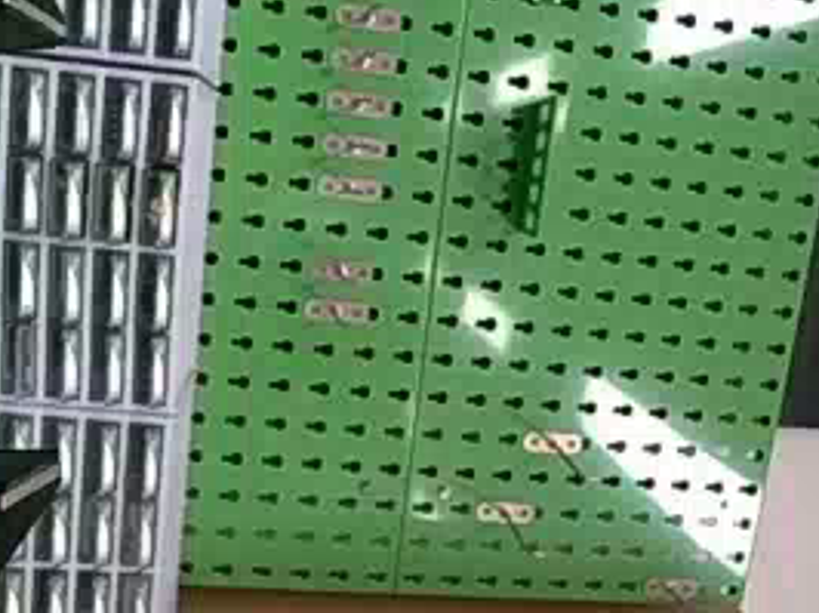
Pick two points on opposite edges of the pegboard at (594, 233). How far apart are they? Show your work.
Actual size ~ 75.4 cm
Opposite edges: (217, 204), (807, 250)
Size in pixels = sqrt((807 - 217)**2 + (250 - 204)**2) = 592 px
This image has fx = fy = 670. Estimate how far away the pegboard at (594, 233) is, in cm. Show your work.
Depth = focal length * actual size / size in pixels = 670 * 75.4 / 592 = 85.3 cm
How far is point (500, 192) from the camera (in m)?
0.814
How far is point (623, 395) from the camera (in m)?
0.863
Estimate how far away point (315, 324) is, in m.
0.814
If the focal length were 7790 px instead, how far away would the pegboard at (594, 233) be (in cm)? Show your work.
Depth = focal length * actual size / size in pixels = 7790 * 75.4 / 592 = 992.2 cm
